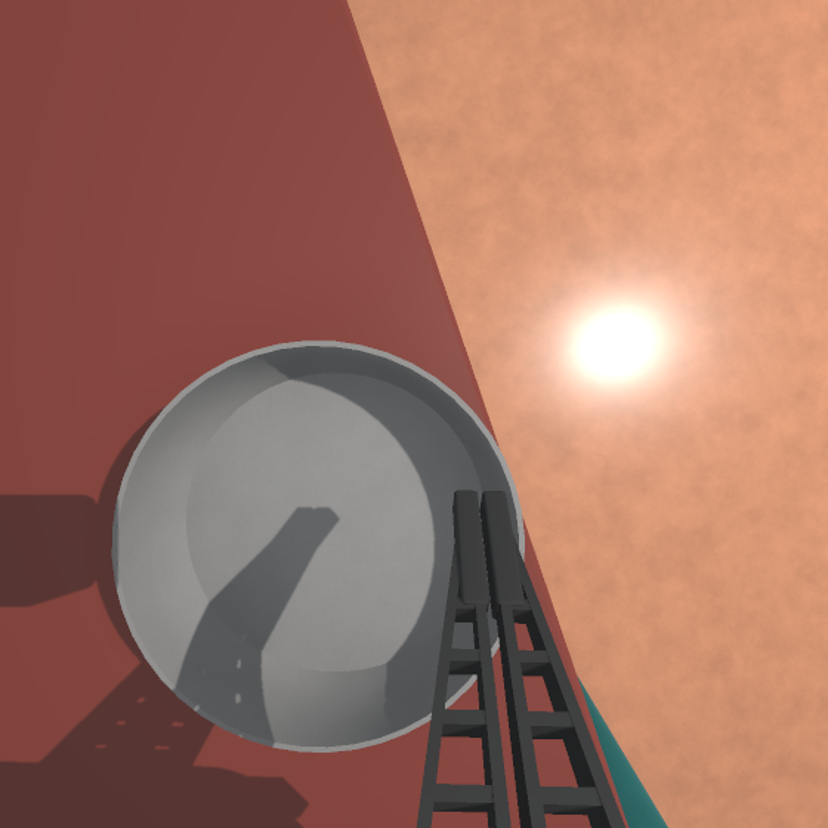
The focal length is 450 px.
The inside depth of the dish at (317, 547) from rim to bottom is 0.03 m.
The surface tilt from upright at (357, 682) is 22°.
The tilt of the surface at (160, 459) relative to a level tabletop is 83°.
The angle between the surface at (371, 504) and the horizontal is 0°.
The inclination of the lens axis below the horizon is 89°.
